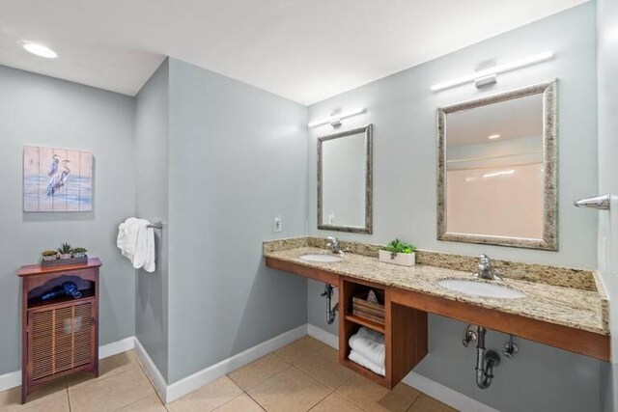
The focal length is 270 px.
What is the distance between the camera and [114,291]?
2.43m

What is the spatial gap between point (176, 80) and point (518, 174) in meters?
2.26

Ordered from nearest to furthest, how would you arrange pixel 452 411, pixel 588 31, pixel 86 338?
pixel 588 31, pixel 452 411, pixel 86 338

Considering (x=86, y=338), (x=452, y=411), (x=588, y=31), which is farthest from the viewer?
(x=86, y=338)

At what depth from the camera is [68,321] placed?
1977 mm

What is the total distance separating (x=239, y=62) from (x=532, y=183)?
202cm

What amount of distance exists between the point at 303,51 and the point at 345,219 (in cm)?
138

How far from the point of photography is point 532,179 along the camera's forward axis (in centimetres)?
153

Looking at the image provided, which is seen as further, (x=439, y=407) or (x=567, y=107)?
(x=439, y=407)

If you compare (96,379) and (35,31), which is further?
(96,379)

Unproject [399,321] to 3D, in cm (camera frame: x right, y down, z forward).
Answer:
(54, 69, 163)

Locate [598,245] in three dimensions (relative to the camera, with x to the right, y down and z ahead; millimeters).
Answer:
(1383, 189, 1306)

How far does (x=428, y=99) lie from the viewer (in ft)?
6.32

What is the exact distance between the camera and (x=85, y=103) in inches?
90.0

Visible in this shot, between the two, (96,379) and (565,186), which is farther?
(96,379)

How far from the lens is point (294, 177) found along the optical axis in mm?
2695

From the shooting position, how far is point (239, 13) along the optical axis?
147 centimetres

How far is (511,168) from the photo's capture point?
1595 millimetres

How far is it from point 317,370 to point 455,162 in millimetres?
1877

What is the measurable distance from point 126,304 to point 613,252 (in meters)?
3.16

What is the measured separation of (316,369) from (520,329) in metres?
1.57

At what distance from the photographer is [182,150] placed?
1919 millimetres

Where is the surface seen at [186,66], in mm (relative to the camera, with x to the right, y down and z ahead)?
(-871, -999, 1948)
